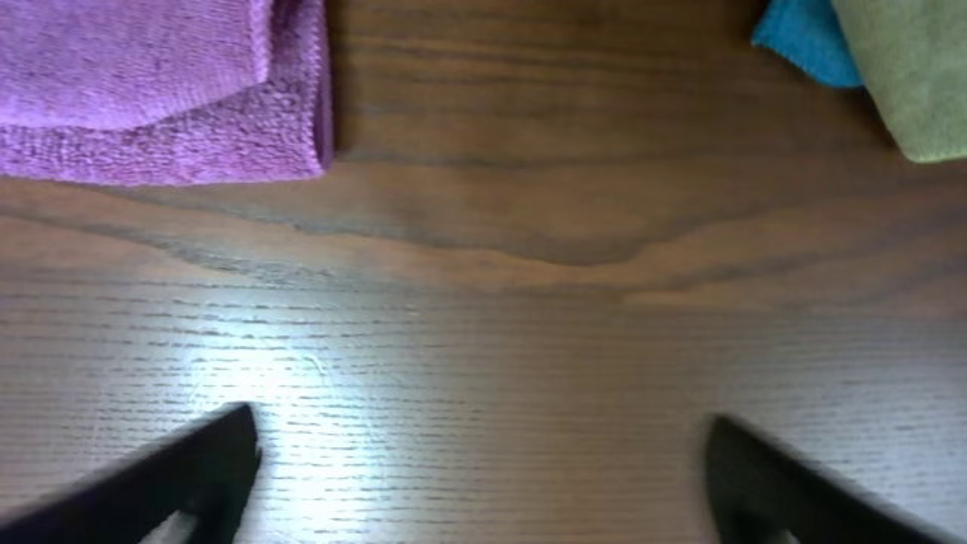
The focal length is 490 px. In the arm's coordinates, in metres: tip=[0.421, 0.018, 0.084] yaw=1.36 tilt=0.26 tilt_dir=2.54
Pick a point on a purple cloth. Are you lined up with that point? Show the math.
Purple cloth: pixel (253, 136)
Spot straight below the gripper: (455, 314)
Error right in the picture ≈ -0.062 m
Error up in the picture ≈ 0.064 m
Picture right, in the arm's axes = (cos(yaw), sin(yaw)) = (cos(1.36), sin(1.36)) = (0.209, 0.978)
Picture up, in the arm's axes = (-sin(yaw), cos(yaw)) = (-0.978, 0.209)
Move = error right × picture right + error up × picture up = -0.062 × (0.209, 0.978) + 0.064 × (-0.978, 0.209) = (-0.076, -0.047) m
New position = tip + move = (0.421, 0.018) + (-0.076, -0.047) = (0.345, -0.029) m
Distance to move = √((-0.076)² + (-0.047)²) = 0.089 m
Lined up (within 0.02 m)? 0.089 ≥ 0.02, so no
